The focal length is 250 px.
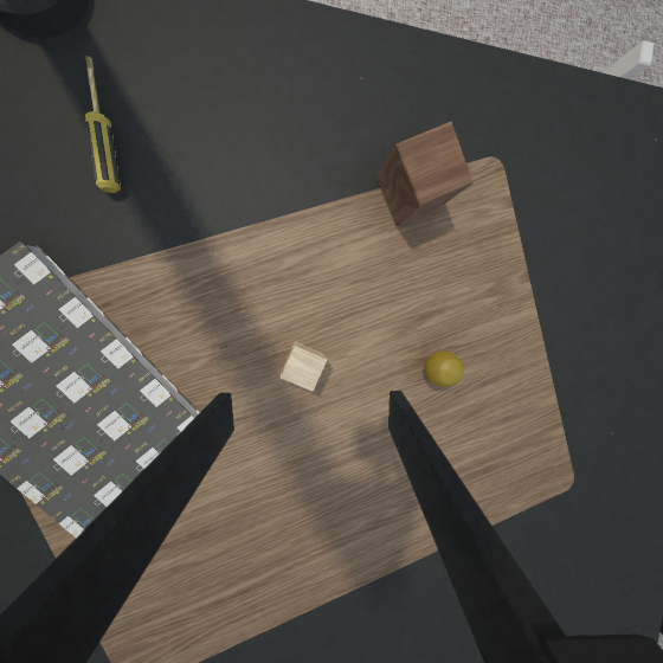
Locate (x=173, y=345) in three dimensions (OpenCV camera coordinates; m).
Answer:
(-0.162, 0.014, 0.258)

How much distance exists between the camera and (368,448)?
0.296m

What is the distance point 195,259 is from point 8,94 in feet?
0.677

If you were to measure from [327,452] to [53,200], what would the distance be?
36.9cm

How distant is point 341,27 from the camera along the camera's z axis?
0.257m

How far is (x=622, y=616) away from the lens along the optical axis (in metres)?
0.374

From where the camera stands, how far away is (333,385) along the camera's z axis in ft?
0.934

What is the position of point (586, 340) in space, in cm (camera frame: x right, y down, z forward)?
(33.3, 1.2, 32.8)

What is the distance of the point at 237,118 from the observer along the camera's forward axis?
251mm

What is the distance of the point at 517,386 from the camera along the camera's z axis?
0.318 m

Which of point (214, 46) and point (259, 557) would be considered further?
point (259, 557)

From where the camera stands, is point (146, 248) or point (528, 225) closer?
point (146, 248)

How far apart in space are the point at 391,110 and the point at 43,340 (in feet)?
1.346

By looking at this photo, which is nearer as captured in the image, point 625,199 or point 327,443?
point 327,443

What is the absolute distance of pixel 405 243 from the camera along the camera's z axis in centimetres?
28.3

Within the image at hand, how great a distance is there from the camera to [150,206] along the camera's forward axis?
246 millimetres

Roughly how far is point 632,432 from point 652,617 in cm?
30.5
